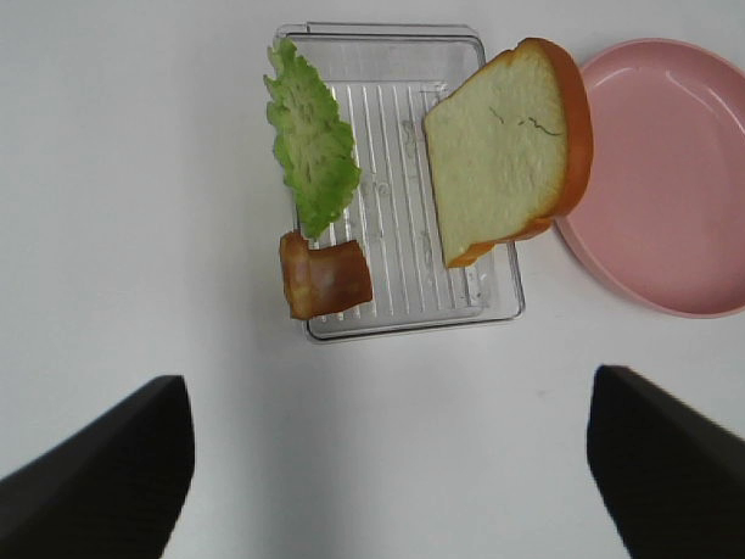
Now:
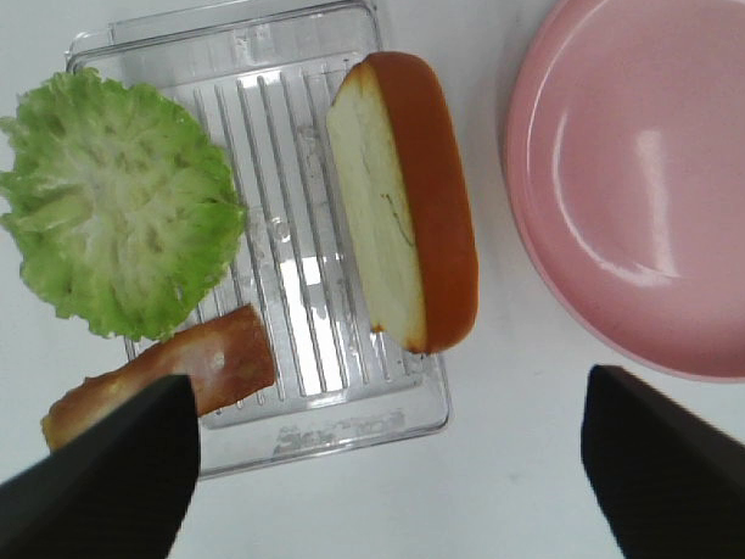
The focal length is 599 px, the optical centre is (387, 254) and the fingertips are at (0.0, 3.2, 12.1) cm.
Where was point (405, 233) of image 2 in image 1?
[550, 131]
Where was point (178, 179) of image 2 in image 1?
[323, 138]
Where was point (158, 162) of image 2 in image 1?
[315, 122]
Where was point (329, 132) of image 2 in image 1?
[427, 125]
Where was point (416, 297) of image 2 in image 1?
[557, 170]
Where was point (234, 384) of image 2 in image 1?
[342, 296]
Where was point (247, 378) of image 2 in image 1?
[353, 293]
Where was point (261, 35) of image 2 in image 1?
[398, 51]
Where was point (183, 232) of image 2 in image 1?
[321, 174]
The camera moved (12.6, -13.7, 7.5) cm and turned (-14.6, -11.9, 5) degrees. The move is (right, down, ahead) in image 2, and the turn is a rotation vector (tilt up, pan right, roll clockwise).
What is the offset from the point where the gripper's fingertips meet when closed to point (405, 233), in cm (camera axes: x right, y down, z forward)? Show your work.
Same point in image 1: (550, 131)
Lens distortion: small
Without the rotation = (550, 131) rotated by (14.6, 11.9, -5) degrees = (698, -84)
Shift in y = -84 - 233 = -317 px
Pixels from centre = -84 - 254 = -338 px
Depth = (focal length * move down - pixels from centre * move ahead) / shift = (599 * (-13.7) - (-338) * 7.5) / (-317) = (-8206.3 - (-2535)) / (-317) = -5671.3 / (-317) = 17.9 cm
Right of the camera = (x - centre x) * depth / focal length = (405 - 387) * 17.9 / 599 = 0.5 cm
Down from the camera = (y - centre y) * depth / focal length = (233 - 254) * 17.9 / 599 = -0.6 cm
From the fingertips = (right, down, depth) - fingertips = (0.5, -0.6, 17.9) - (0.0, 3.2, 12.1) = (0.5, -3.8, 5.8) cm
If I closed now, would that point be between the fingertips? no
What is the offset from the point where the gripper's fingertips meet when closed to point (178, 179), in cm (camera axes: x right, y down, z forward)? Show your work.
Same point in image 1: (323, 138)
Lens distortion: small
Without the rotation = (323, 138) rotated by (14.6, 11.9, -5) degrees = (430, -31)
Shift in x = 430 - 178 = 252 px
Pixels from centre = 430 - 387 = 43 px
Depth = (focal length * move right - pixels from centre * move ahead) / shift = (599 * 12.6 - 43 * 7.5) / 252 = (7547.4 - 322.5) / 252 = 7224.9 / 252 = 28.7 cm
Right of the camera = (x - centre x) * depth / focal length = (178 - 387) * 28.7 / 599 = -10.0 cm
Down from the camera = (y - centre y) * depth / focal length = (179 - 254) * 28.7 / 599 = -3.6 cm
From the fingertips = (right, down, depth) - fingertips = (-10.0, -3.6, 28.7) - (0.0, 3.2, 12.1) = (-10.0, -6.8, 16.6) cm
If I closed now, would that point be between the fingertips? no
